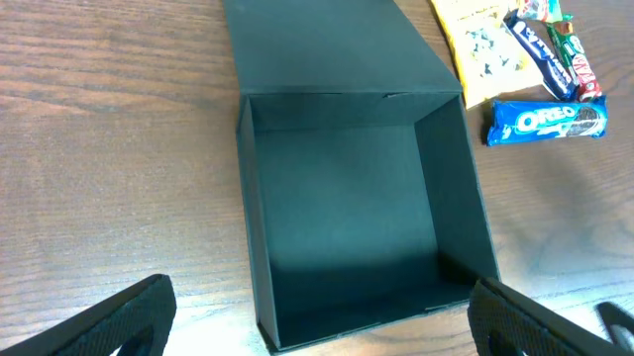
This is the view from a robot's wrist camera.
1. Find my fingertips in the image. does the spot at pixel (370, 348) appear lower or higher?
lower
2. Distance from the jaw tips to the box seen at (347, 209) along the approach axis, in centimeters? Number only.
20.8
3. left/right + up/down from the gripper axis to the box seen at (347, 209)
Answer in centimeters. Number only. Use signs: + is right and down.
2.8, 9.9
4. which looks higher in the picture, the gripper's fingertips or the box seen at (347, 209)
the box seen at (347, 209)
